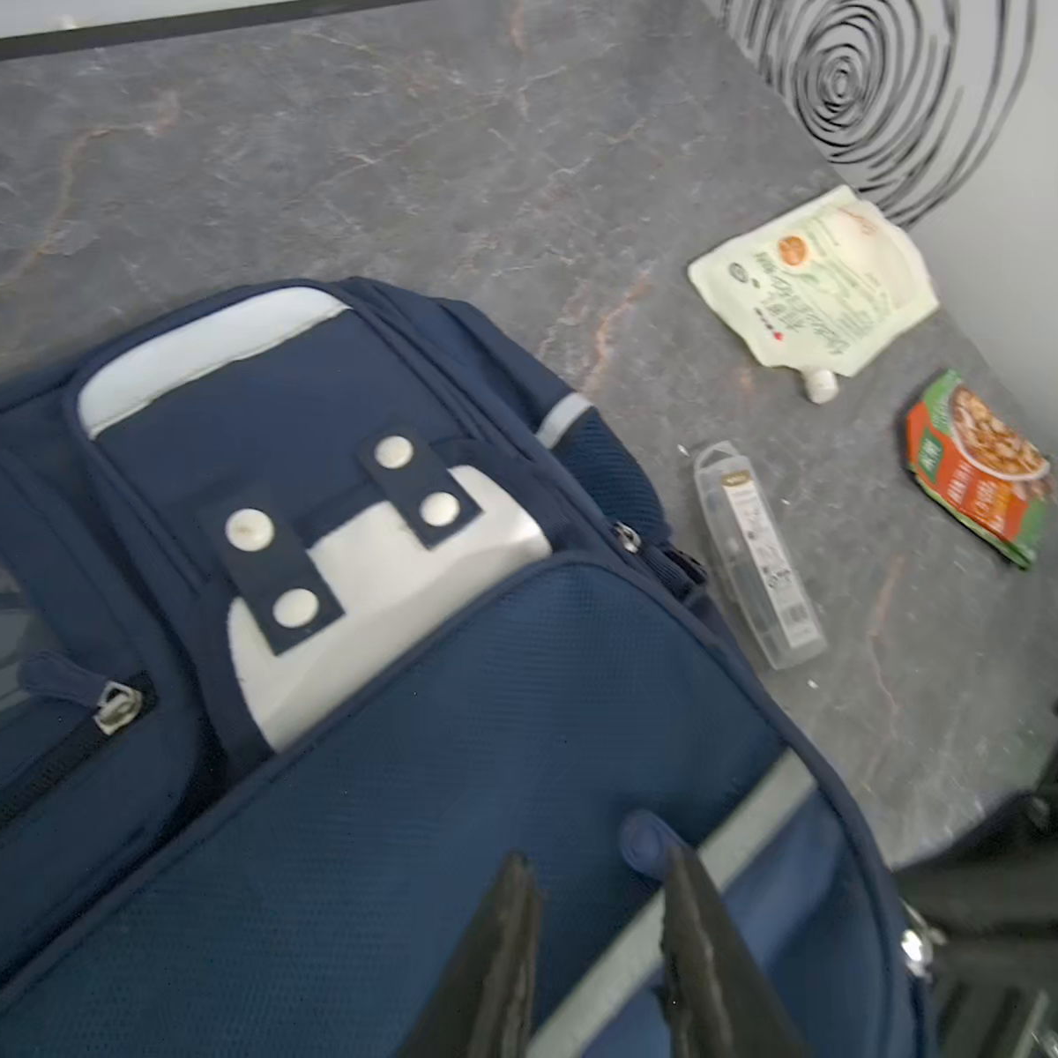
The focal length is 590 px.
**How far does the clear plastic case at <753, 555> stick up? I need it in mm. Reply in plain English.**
It stands 20 mm high.

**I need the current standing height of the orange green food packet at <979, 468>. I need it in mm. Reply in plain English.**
I'd say 15 mm.

